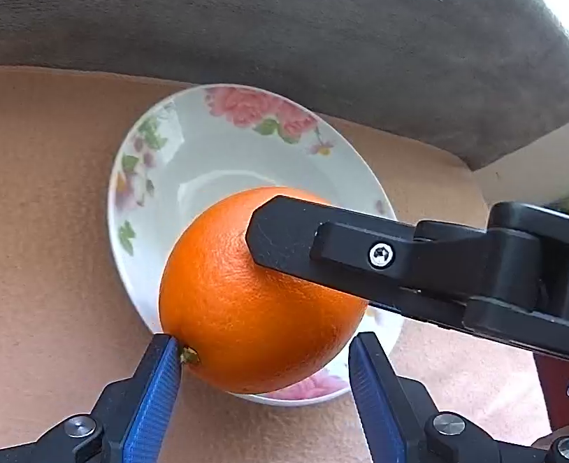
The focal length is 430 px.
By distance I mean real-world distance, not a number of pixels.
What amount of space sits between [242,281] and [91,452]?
0.188 feet

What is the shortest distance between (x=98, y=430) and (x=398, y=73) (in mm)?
276

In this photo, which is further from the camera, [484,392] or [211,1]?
[484,392]

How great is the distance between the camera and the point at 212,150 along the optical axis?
235mm

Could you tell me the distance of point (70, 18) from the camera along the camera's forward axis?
6.18 inches

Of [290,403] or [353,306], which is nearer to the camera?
[353,306]

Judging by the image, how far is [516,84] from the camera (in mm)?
302

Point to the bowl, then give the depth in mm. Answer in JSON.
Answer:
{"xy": [192, 159], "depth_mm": 225}

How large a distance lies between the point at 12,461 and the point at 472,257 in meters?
0.09

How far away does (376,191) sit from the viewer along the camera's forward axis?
0.28 meters

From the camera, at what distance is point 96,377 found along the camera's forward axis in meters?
0.17

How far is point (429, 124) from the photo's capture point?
347mm

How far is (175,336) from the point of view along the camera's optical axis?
4.51 inches

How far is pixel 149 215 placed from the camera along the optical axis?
7.59 inches

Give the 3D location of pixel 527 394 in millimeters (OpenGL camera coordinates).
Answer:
(231, -152, -340)

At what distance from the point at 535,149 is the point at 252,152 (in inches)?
15.32

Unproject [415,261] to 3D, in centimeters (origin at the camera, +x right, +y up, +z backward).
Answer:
(2.5, -0.6, -7.9)

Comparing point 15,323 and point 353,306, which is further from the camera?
point 15,323
